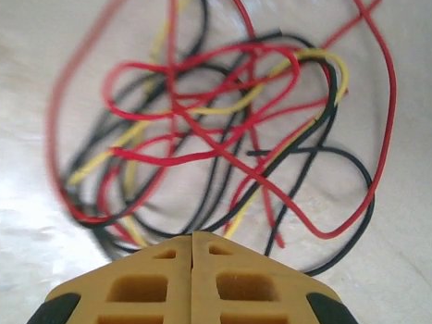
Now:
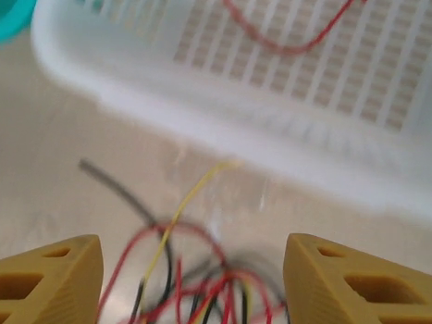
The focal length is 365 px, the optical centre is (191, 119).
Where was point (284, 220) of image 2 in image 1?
[335, 19]
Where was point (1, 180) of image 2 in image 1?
out of view
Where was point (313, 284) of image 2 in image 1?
on the gripper
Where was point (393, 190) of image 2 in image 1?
out of view
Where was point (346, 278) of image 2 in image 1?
on the gripper
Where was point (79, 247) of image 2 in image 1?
on the gripper
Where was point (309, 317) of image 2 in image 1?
on the gripper
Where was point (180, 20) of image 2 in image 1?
out of view
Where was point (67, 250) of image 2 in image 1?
on the gripper
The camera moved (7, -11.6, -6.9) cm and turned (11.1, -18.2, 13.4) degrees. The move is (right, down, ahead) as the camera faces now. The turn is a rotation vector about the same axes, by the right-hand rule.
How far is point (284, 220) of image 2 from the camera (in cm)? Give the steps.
In image 1: (335, 19)
Lens distortion: small
Corrected for the turn = (335, 19) rotated by (-11.1, 18.2, -13.4) degrees = (456, 31)
Parallax in y = 31 - 220 = -189 px
Pixels from centre = 31 - 119 = -88 px
Depth = (focal length * move down - pixels from centre * move ahead) / parallax = (365 * (-11.6) - (-88) * (-6.9)) / (-189) = (-4234 - 607.2) / (-189) = -4841.2 / (-189) = 25.6 cm
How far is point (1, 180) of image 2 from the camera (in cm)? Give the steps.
In image 1: out of view, so can't triangulate
Depth: about 32.9 cm
